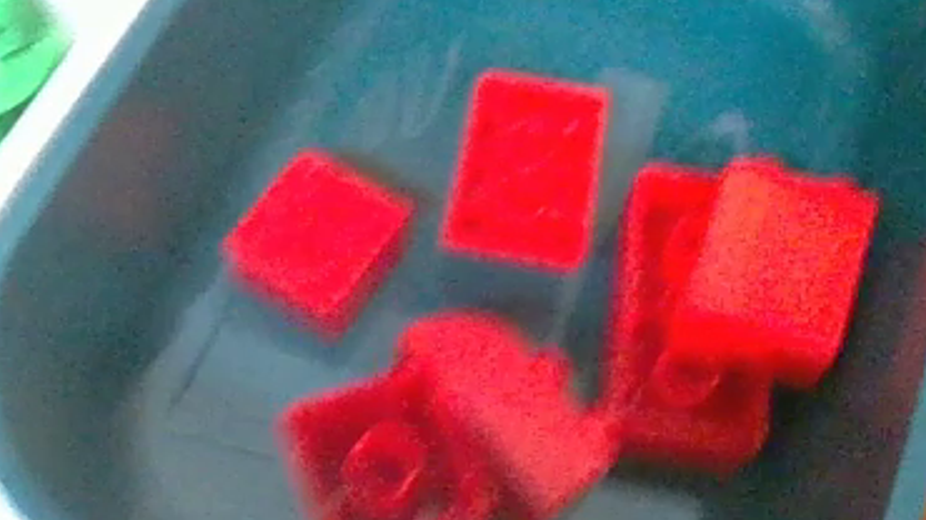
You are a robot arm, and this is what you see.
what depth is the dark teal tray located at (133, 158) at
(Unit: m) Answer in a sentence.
From the viewpoint of this photo, the dark teal tray located at (133, 158) is 0.205 meters away.
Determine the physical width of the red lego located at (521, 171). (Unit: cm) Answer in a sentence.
The breadth of the red lego located at (521, 171) is about 3.3 centimeters.
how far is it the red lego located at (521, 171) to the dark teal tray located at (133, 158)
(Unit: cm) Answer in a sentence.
The distance from the red lego located at (521, 171) to the dark teal tray located at (133, 158) is 8.9 centimeters.
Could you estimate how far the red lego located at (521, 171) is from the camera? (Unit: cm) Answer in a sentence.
From the viewpoint of this photo, the red lego located at (521, 171) is 23.1 centimeters away.
